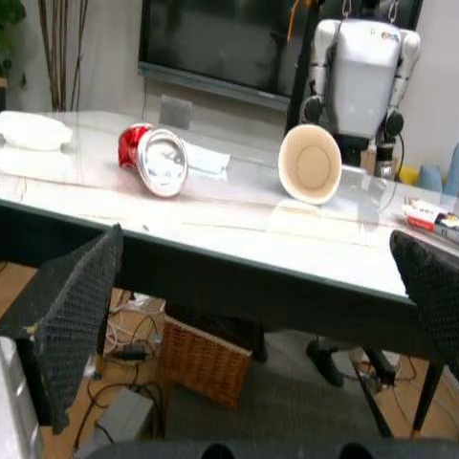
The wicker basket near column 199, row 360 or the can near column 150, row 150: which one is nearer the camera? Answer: can
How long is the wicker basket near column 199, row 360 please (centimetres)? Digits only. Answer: 28.7
